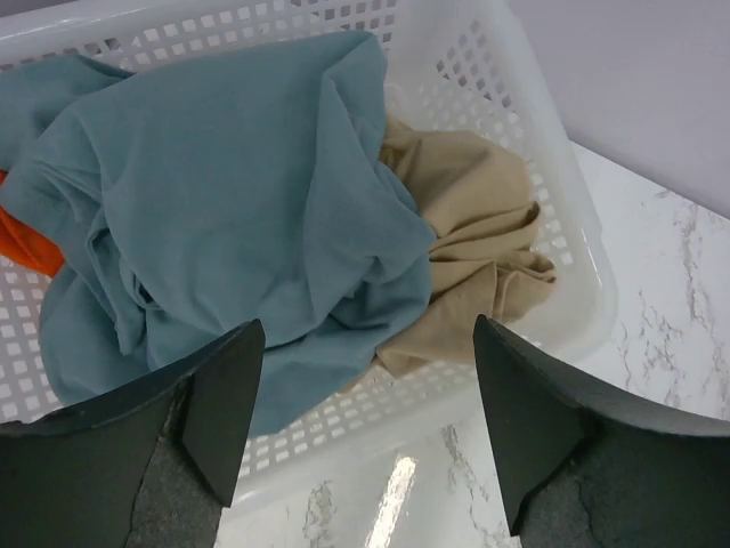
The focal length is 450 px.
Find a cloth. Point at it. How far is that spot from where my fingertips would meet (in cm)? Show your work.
Where the fingertips would meet: pixel (366, 331), depth ≈ 14.9 cm
Cloth: pixel (211, 194), depth ≈ 22.1 cm
Forward = object depth - fingertip depth = 22.1 - 14.9 = 7.2 cm
Right of the fingertips ≈ -7.7 cm
Down from the fingertips ≈ -5.9 cm
Straight-line distance = sqrt(forward^2 + right^2 + down^2) = sqrt(7.2^2 + (-7.7)^2 + (-5.9)^2) = 12.1 cm
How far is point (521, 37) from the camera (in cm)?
26.3
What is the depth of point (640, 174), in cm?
39.3
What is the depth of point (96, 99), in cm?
21.6
